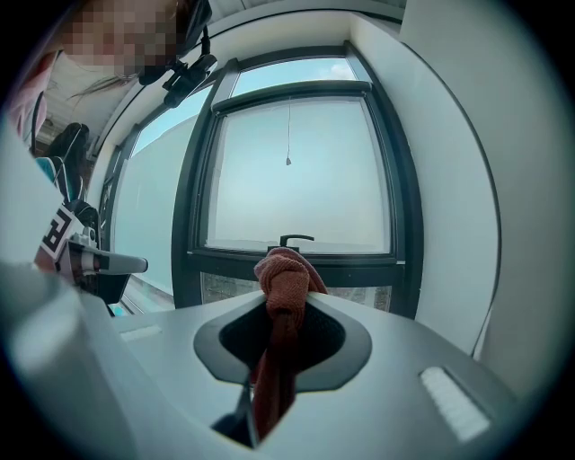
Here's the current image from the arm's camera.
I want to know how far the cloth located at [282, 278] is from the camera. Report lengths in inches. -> 3.4
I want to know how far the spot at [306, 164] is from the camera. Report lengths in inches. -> 21.1
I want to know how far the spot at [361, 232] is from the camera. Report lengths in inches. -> 18.7
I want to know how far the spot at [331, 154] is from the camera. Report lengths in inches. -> 20.5
